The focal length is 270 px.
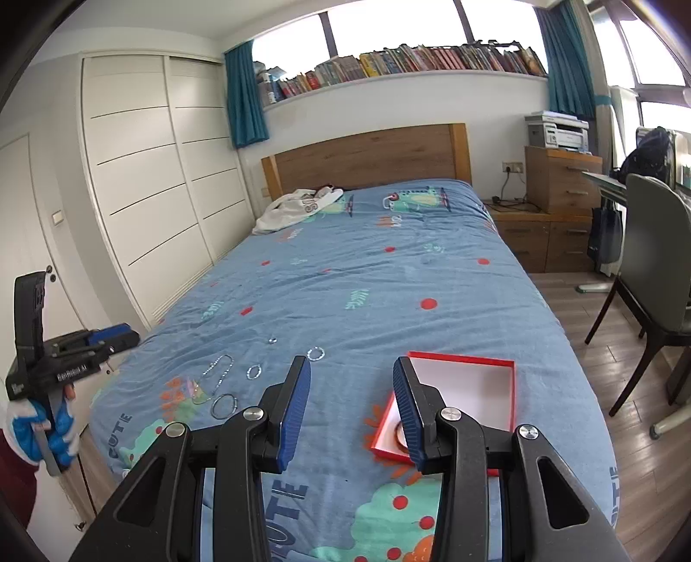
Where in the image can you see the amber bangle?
(400,432)

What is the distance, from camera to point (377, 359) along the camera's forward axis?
537 mm

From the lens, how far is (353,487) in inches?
12.64

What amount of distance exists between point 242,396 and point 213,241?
1.54 m

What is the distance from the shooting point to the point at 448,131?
1.48 metres

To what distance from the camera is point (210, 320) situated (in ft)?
2.61

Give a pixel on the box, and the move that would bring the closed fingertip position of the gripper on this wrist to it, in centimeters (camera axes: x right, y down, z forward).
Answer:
(471, 389), offset (21.1, 13.1, 28.9)

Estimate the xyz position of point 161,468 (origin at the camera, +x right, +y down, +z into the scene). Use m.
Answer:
(-0.055, 0.050, 0.050)

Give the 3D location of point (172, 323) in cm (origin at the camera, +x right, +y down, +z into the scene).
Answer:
(-70.7, 11.1, 87.7)

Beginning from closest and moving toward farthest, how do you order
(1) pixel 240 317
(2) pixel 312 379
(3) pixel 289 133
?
(2) pixel 312 379 → (1) pixel 240 317 → (3) pixel 289 133

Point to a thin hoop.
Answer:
[223,405]

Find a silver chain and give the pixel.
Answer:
[216,372]

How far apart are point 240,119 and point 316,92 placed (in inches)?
25.91

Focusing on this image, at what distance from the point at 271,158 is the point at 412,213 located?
4.142 ft

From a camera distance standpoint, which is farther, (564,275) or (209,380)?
(564,275)

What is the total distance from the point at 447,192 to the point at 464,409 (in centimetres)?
130.5

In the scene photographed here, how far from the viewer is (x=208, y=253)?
1.68m

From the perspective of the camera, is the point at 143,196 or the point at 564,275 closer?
the point at 143,196

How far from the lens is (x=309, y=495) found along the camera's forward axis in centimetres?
31.8

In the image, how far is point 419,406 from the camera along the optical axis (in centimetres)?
8.2

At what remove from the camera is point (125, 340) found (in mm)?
198
